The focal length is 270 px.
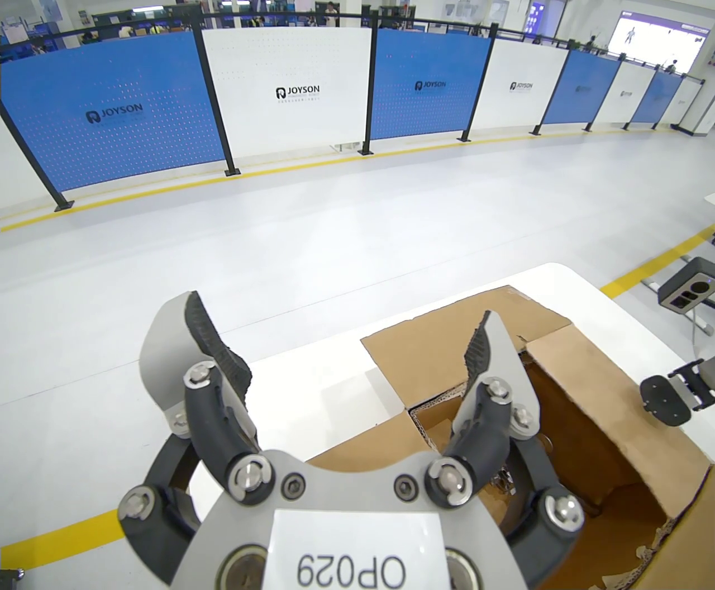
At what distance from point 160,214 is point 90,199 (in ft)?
2.601

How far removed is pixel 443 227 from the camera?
1.990 metres

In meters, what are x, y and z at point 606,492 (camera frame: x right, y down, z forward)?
(0.397, 0.292, 0.365)

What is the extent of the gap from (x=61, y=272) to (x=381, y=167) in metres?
2.677

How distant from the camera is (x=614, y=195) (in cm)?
252.3

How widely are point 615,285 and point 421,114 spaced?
2.466 meters

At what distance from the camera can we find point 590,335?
1.898ft

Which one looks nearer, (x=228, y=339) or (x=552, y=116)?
(x=228, y=339)

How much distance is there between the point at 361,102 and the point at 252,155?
3.853 ft

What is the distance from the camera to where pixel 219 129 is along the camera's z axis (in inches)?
86.08

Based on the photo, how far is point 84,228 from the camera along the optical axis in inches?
73.34

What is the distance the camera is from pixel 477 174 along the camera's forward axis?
2.651 m

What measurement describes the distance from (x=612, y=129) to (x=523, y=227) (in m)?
4.791

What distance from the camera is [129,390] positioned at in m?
1.104

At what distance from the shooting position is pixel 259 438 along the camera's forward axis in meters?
0.415

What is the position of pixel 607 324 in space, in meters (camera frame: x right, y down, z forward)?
(0.622, 0.056, 0.604)

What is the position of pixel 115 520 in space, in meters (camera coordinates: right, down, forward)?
(-0.772, 0.733, 0.805)

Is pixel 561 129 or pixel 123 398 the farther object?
pixel 561 129

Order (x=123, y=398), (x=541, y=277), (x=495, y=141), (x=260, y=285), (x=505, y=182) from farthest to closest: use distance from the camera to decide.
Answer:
(x=495, y=141) → (x=505, y=182) → (x=260, y=285) → (x=123, y=398) → (x=541, y=277)

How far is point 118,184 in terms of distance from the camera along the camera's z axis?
7.329 feet

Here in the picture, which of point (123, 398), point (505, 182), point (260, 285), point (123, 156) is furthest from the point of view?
point (505, 182)

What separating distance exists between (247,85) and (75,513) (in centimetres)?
277.5

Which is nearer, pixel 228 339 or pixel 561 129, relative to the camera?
pixel 228 339
